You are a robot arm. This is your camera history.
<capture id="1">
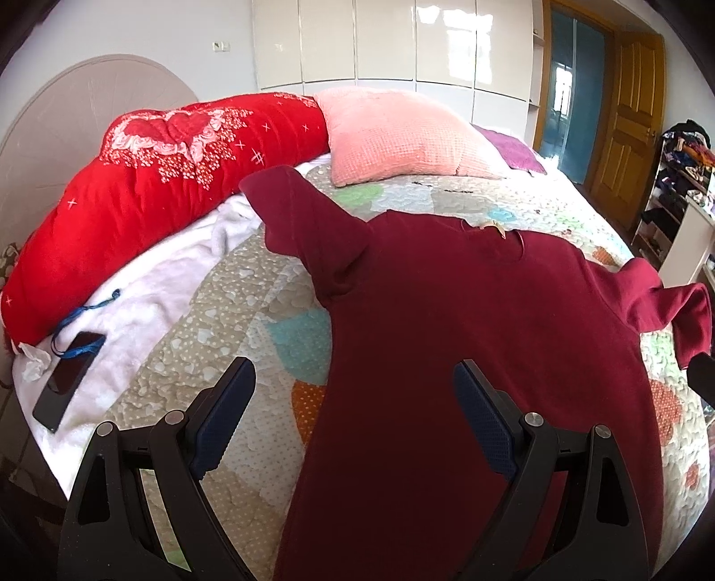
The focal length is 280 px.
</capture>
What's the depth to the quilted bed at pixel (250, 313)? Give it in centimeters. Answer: 27.9 cm
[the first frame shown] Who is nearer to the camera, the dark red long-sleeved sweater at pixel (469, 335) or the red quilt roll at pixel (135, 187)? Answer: the dark red long-sleeved sweater
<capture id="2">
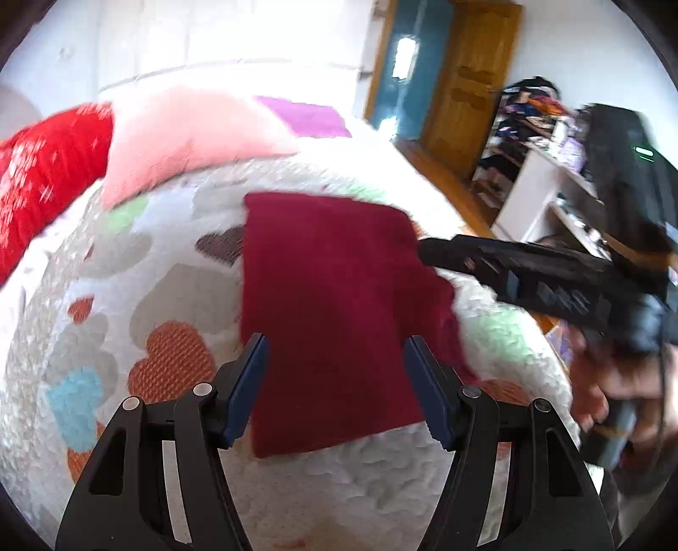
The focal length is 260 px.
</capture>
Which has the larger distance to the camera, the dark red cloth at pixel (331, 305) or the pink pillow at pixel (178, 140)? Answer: the pink pillow
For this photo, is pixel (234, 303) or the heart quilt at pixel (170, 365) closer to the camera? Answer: the heart quilt at pixel (170, 365)
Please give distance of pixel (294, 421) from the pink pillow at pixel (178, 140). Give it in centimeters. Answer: 45.4 cm
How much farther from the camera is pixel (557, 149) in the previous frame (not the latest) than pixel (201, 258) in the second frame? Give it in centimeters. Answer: 185.8 cm
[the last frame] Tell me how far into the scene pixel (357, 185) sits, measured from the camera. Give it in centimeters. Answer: 45.9 cm
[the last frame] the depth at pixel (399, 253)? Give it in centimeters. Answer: 26.5 cm
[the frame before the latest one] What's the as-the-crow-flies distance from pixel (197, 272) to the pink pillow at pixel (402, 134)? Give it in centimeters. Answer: 44.1 cm
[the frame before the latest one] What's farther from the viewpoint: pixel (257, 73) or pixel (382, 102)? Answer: pixel (257, 73)
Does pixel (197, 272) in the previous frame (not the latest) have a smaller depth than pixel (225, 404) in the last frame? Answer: no
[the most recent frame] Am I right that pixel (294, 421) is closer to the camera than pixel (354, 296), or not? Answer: yes
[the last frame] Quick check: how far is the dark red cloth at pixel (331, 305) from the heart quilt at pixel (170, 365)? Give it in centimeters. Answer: 15.6 cm
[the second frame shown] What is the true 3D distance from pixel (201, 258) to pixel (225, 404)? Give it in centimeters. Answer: 25.9 cm
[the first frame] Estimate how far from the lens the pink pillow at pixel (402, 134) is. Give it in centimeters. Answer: 47.0 cm
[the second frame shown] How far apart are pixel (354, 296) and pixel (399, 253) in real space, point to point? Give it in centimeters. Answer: 7.5 cm
